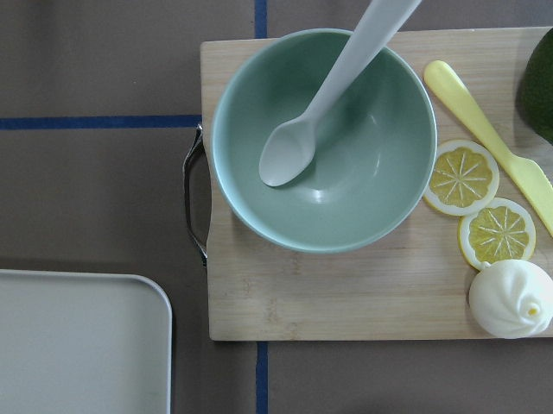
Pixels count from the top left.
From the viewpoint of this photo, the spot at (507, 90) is 30.4 centimeters away.
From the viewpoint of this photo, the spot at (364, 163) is 28.5 centimeters away.
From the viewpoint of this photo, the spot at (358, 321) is 31.6 centimeters away.
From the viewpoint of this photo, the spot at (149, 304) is 33.9 centimeters away.
